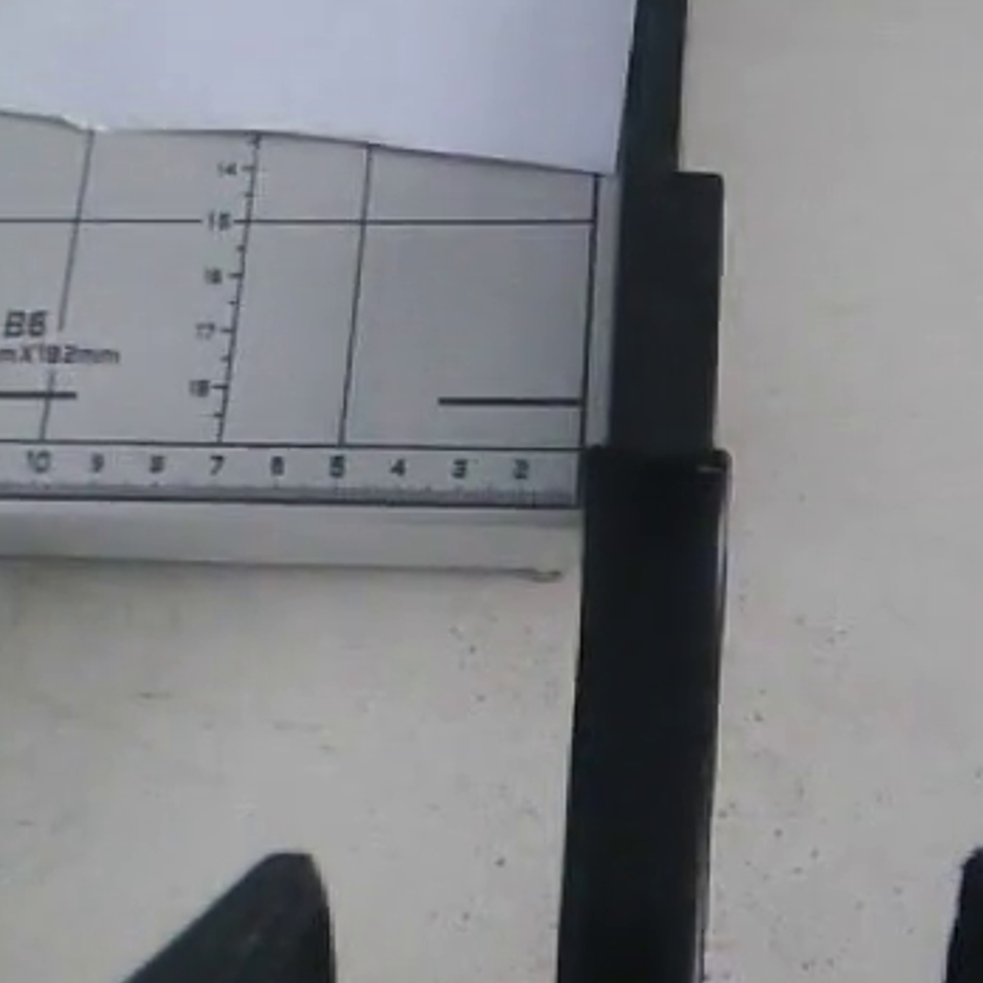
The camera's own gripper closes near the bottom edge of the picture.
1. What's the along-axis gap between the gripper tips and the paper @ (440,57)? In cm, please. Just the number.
16.1
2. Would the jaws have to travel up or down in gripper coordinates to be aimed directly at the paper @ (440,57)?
up
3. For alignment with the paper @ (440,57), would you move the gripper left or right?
left
